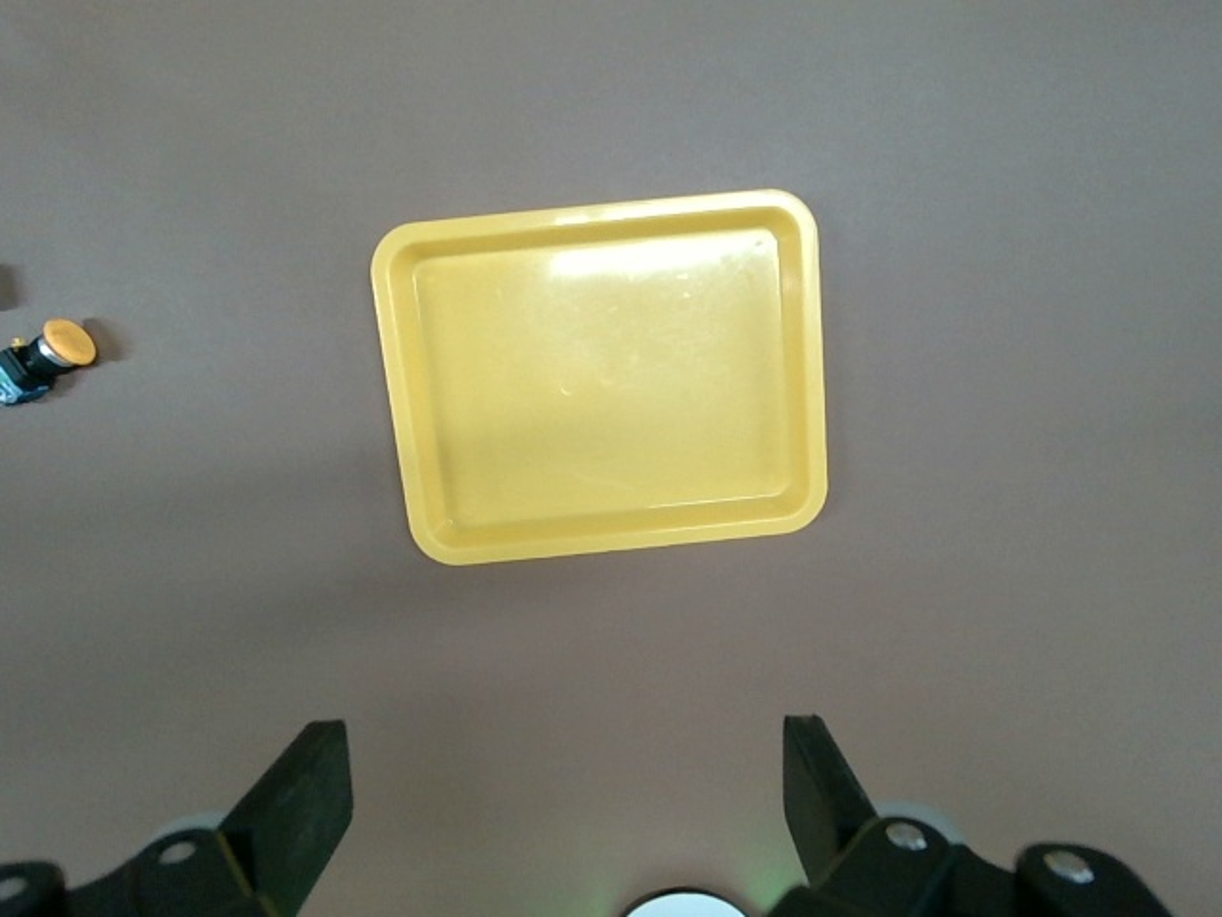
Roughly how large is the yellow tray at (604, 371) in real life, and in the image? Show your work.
True span ~ 33.1 cm
Edges: (391, 397), (819, 357)
Span in pixels = sqrt((819 - 391)**2 + (397 - 357)**2) = 430 px
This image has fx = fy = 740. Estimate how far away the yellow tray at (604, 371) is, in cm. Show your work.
Distance from the camera = focal length * true span / span in pixels = 740 * 33.1 / 430 = 57.0 cm
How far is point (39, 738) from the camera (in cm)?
64.2
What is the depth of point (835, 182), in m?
0.562
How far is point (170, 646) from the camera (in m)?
0.628
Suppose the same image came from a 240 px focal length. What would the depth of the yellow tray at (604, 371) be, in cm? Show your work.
Distance from the camera = focal length * true span / span in pixels = 240 * 33.1 / 430 = 18.5 cm
